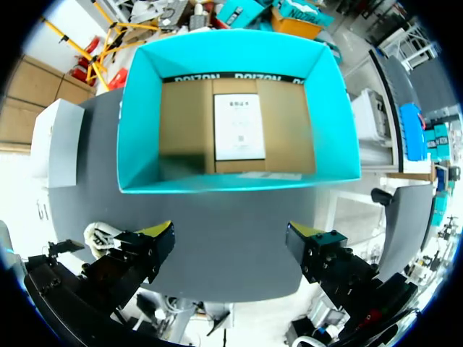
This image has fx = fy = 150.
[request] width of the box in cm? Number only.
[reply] 10.9
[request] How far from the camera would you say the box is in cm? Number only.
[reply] 34.4
